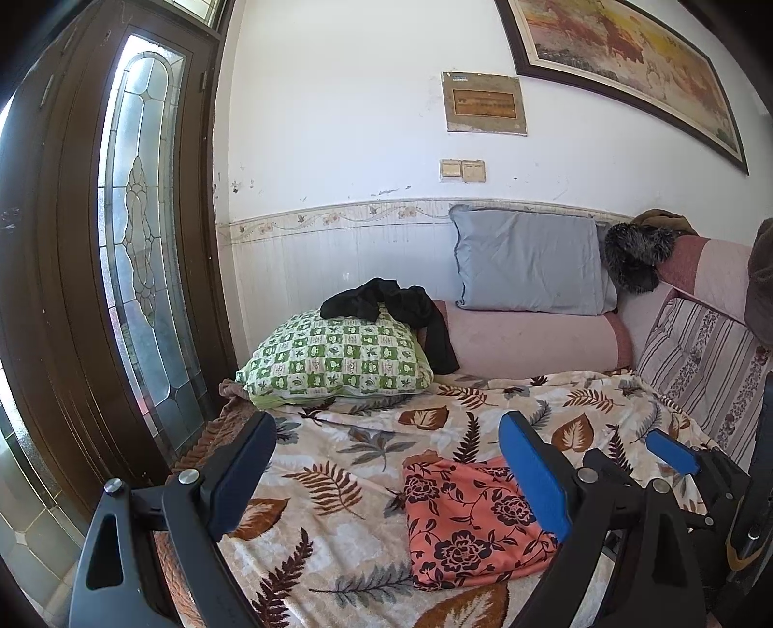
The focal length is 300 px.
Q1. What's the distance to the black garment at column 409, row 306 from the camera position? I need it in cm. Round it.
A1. Depth: 90 centimeters.

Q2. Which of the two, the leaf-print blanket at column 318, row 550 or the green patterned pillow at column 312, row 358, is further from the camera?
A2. The green patterned pillow.

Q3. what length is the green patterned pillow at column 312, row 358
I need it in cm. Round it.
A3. Best guess, 49 centimeters.

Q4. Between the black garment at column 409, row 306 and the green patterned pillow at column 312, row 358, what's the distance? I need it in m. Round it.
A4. Close to 0.34 meters.

